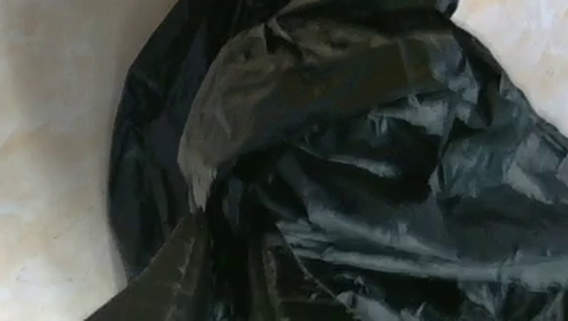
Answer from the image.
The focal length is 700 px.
Looking through the camera, point (x=109, y=10) is about 0.257 m away.
Measured point to point, point (x=338, y=132) and point (x=531, y=190) are 0.064 m apart.
The z-distance from the camera to point (x=438, y=124) is 0.162 m.
